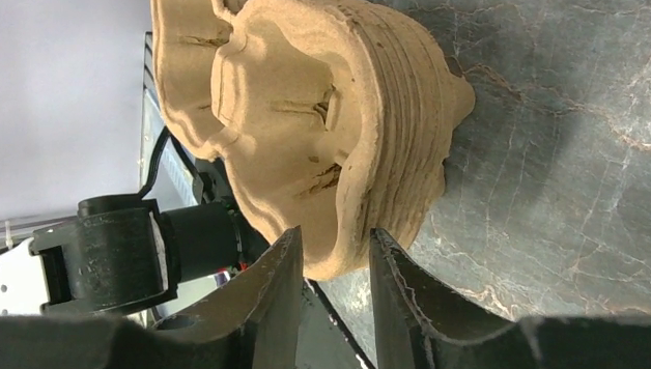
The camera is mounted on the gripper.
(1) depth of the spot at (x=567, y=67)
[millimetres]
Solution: 158 millimetres
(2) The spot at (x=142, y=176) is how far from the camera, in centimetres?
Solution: 69 centimetres
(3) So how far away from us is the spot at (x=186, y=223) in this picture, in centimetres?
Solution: 36 centimetres
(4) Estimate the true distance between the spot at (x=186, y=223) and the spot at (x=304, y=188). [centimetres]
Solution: 18 centimetres
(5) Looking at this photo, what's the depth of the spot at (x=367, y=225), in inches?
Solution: 6 inches
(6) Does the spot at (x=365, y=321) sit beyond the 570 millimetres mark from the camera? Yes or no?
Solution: no
